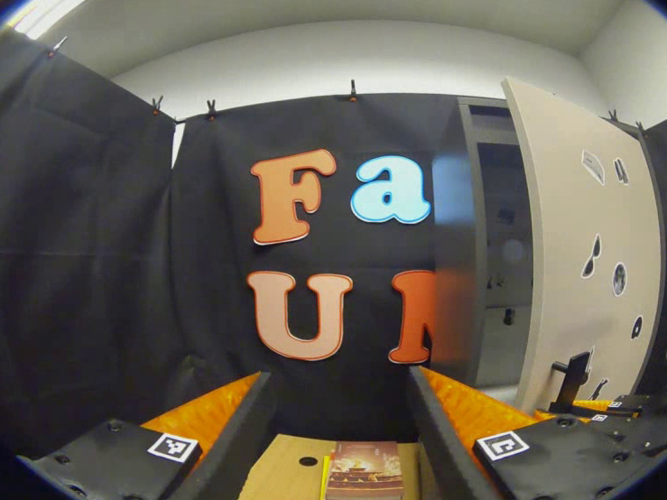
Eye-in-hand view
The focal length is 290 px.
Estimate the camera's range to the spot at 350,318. 777 millimetres
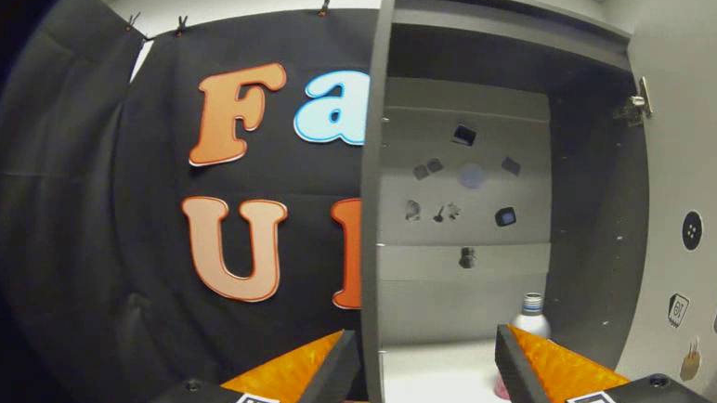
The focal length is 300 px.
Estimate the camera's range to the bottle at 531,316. 330 millimetres
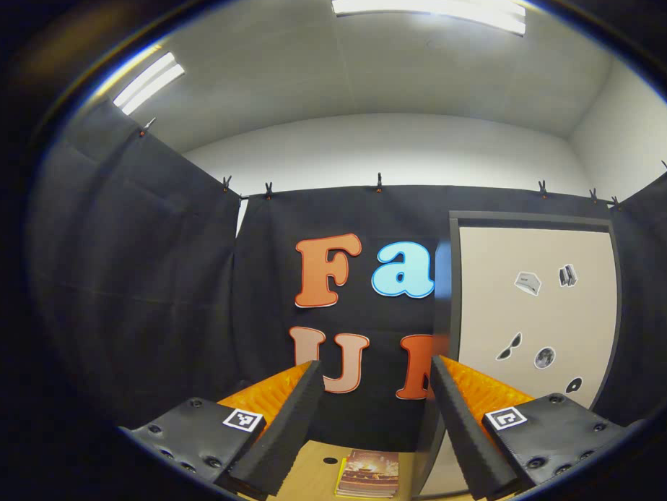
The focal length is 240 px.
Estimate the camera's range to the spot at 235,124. 1869 millimetres
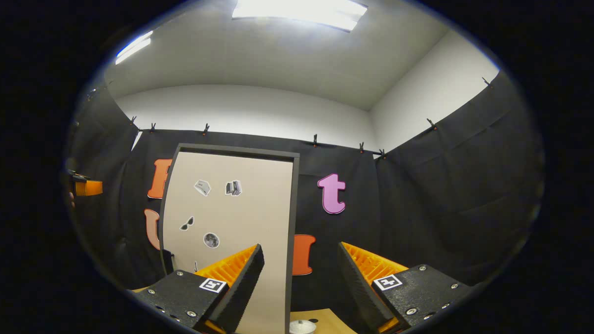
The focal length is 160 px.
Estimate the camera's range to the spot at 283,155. 437 millimetres
